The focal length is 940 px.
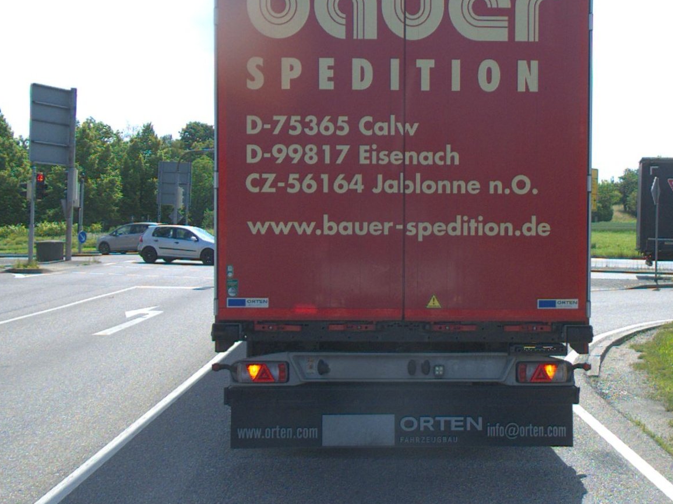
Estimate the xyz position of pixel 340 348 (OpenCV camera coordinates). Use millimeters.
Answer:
(37, 833, 8498)

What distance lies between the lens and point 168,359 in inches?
446

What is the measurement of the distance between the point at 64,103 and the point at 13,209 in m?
40.9

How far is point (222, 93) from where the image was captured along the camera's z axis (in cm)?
613

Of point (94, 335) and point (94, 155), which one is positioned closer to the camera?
point (94, 335)

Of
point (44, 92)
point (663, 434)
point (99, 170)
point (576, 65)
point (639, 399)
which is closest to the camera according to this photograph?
point (576, 65)

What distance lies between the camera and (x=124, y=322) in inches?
611

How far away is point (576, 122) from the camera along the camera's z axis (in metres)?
6.21

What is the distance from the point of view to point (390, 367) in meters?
6.56

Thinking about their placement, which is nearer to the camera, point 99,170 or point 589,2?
point 589,2

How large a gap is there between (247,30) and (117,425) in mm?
3194

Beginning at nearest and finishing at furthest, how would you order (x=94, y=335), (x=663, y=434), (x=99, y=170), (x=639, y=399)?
1. (x=663, y=434)
2. (x=639, y=399)
3. (x=94, y=335)
4. (x=99, y=170)

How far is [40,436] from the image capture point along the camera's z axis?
713 cm

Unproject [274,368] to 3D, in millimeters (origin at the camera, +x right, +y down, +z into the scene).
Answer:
(-423, 769, 6572)

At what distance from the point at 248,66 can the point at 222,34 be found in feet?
0.94

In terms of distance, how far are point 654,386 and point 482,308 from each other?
452 cm

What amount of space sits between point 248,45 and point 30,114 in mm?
30848

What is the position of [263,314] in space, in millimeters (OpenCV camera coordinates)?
(-483, 397, 6312)

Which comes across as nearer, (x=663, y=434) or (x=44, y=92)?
(x=663, y=434)

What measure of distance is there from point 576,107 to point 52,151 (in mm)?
32410

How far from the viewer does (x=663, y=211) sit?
104 ft

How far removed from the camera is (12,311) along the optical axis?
1759 cm

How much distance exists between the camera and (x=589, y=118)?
244 inches
